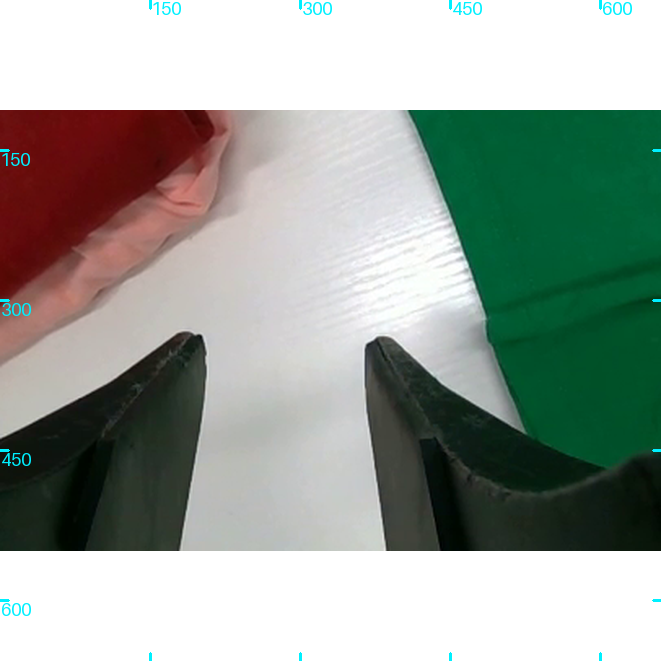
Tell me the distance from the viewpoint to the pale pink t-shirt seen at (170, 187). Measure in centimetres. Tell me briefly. I'd say 26.3 cm.
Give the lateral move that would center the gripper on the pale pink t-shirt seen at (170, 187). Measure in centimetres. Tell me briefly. Estimate: 4.9 cm left.
